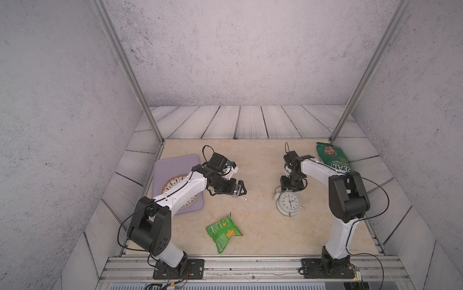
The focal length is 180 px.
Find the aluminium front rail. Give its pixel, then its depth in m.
(367, 269), 0.754 m
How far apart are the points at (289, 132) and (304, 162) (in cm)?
56.1
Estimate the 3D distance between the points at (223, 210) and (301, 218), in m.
0.388
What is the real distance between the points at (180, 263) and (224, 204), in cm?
35.0
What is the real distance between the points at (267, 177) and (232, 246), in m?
0.408
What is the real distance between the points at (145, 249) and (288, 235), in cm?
62.0
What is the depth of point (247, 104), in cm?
107.2
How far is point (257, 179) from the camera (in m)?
1.038
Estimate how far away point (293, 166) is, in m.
0.755
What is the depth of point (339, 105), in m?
1.077
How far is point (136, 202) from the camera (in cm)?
99.0
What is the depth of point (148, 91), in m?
1.009
